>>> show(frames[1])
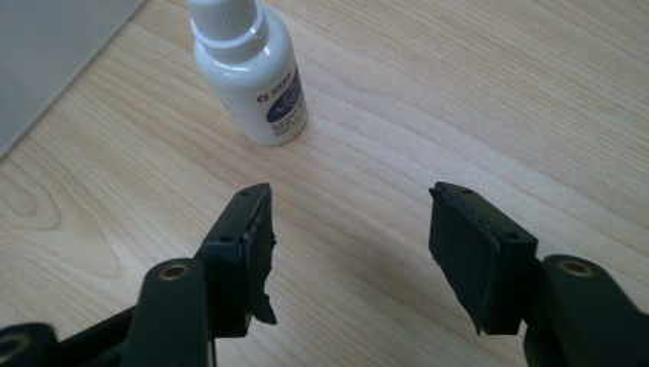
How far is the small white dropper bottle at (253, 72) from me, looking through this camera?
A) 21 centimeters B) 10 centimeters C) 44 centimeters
B
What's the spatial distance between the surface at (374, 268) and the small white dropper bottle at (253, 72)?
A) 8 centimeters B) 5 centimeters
A
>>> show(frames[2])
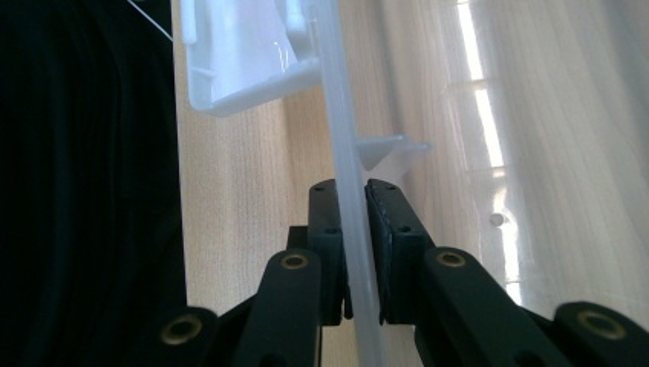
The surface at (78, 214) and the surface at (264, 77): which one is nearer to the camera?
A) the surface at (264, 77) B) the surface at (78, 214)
A
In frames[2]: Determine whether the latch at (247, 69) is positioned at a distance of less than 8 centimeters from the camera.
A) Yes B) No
B
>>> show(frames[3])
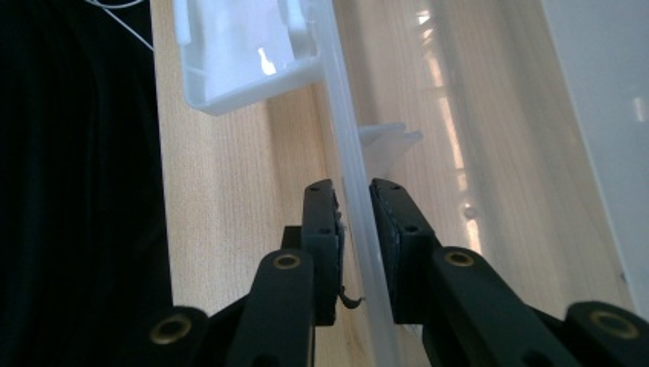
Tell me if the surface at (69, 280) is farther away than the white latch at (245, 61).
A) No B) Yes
B
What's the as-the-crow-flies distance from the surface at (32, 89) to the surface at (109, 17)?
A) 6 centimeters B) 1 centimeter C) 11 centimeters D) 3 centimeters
C
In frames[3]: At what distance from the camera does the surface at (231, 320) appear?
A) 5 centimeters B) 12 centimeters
A
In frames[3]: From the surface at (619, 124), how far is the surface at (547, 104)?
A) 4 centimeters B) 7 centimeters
A
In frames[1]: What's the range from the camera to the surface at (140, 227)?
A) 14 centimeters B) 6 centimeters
A
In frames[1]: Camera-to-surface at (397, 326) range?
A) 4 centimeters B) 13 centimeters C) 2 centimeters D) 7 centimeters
B
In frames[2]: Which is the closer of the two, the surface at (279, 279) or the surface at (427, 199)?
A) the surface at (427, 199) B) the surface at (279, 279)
B
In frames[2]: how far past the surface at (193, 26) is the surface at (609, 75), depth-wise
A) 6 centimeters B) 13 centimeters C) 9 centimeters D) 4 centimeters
A
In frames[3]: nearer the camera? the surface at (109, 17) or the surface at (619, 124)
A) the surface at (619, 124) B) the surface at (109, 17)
A
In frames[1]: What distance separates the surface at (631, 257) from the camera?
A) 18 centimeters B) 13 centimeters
B
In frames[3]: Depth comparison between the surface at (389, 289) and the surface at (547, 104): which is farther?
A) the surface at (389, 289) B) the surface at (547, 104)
B
